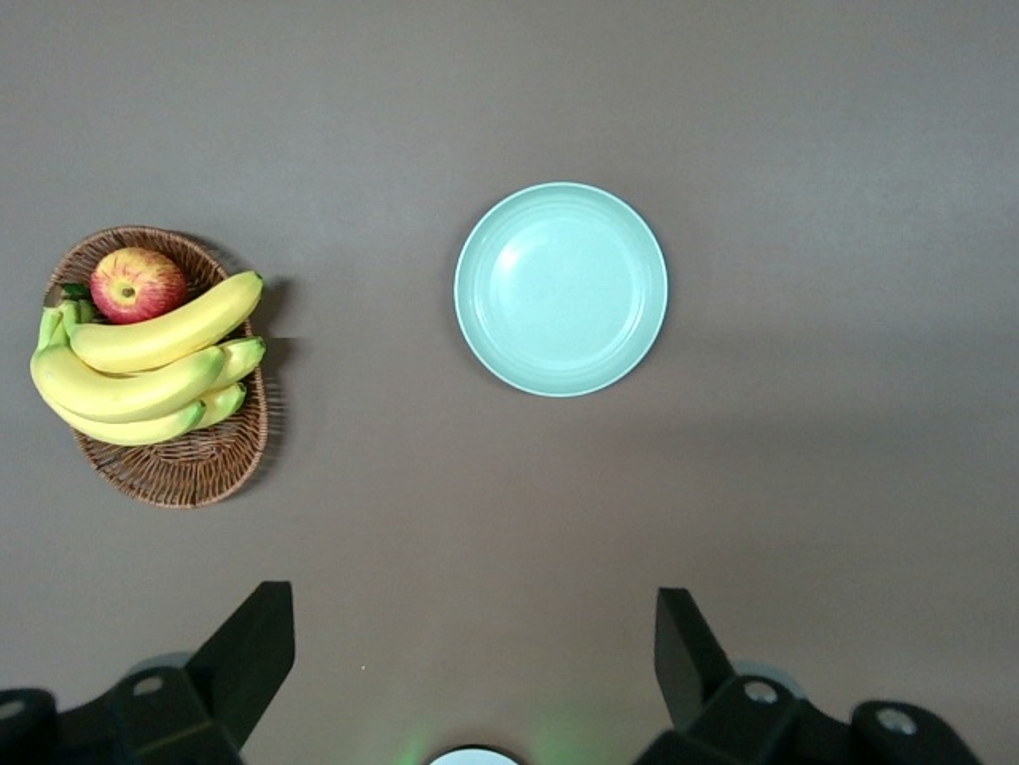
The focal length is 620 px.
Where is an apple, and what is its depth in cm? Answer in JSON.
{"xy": [137, 282], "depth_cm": 54.2}
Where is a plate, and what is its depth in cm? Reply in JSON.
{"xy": [480, 319], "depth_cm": 59.5}
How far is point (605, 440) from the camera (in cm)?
63.0
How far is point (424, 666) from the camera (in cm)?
69.1
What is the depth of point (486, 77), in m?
0.564
